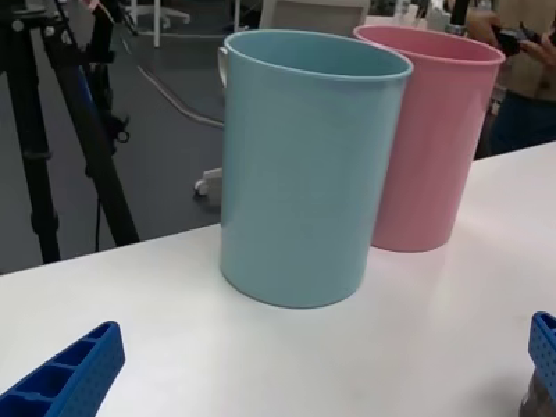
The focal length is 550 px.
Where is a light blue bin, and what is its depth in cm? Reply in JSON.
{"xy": [309, 141], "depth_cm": 40.2}
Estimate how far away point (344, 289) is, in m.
0.492
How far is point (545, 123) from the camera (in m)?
1.375
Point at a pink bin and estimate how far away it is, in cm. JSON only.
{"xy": [445, 103], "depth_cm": 51.2}
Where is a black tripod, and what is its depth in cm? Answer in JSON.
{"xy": [63, 54], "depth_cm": 65.1}
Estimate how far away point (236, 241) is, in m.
0.466
